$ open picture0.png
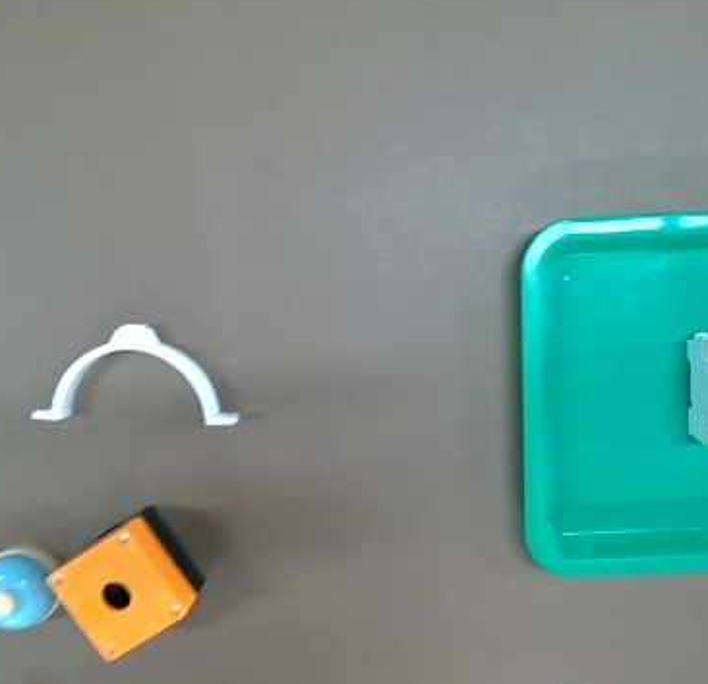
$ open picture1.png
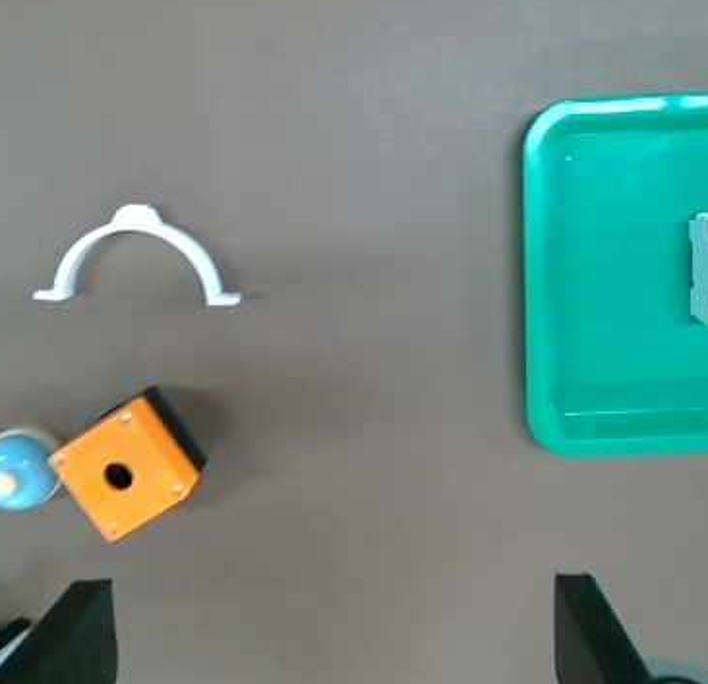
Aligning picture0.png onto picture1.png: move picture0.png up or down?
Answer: up
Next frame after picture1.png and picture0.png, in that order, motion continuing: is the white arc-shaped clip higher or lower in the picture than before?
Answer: lower
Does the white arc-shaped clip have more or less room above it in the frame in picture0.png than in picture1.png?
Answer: more
